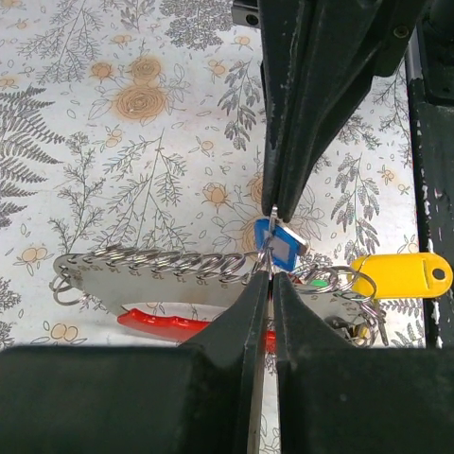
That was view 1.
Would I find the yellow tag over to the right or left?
Right.
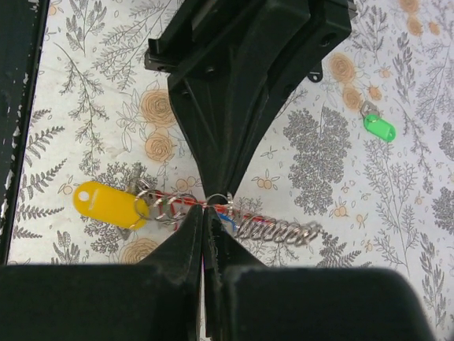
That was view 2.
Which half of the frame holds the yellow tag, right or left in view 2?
Left.
